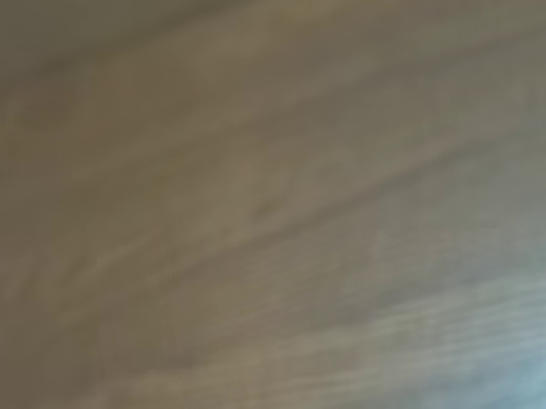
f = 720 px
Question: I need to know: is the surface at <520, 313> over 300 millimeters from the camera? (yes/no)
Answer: Yes.

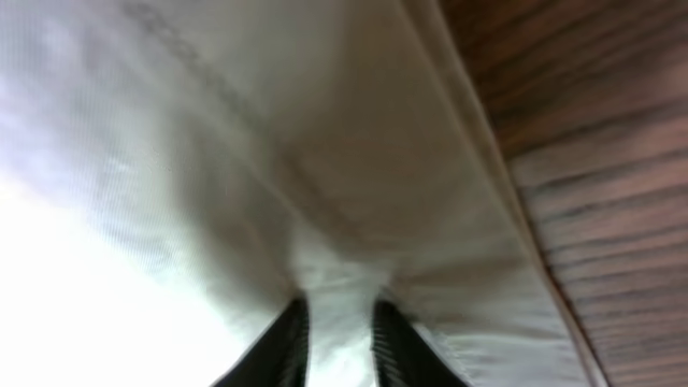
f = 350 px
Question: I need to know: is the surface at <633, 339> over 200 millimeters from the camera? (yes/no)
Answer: No.

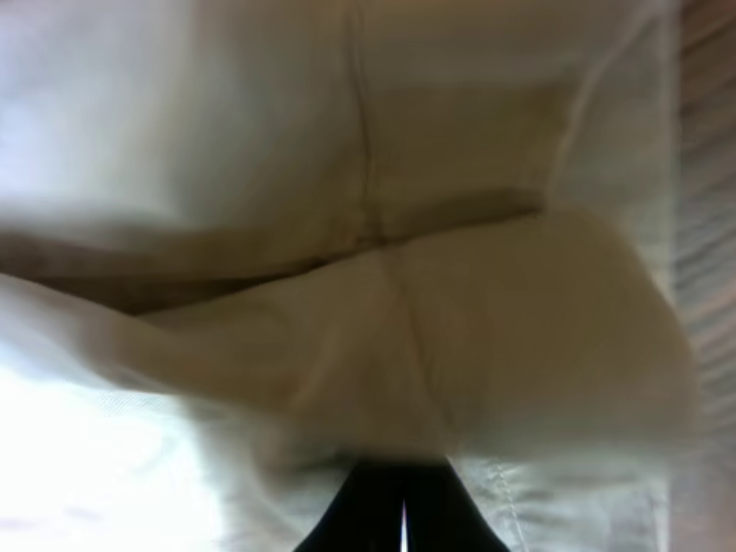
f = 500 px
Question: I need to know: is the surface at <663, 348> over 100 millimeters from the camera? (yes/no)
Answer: No.

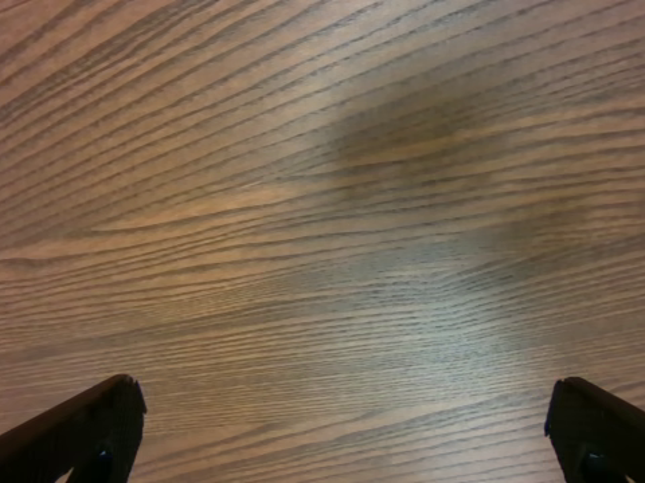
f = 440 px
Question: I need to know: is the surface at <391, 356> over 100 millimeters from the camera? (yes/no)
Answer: Yes.

